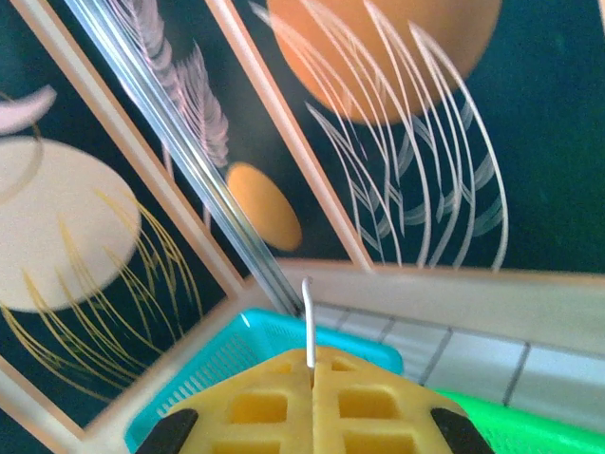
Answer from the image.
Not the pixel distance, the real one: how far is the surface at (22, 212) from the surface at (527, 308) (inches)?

~26.7 in

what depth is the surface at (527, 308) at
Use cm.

Somewhere near 41.3 cm.

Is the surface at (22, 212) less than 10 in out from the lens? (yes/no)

no

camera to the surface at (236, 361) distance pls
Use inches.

Looks like 24.5 in.

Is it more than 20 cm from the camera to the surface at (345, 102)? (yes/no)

yes

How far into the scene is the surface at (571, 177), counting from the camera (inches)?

Approximately 11.9 in.

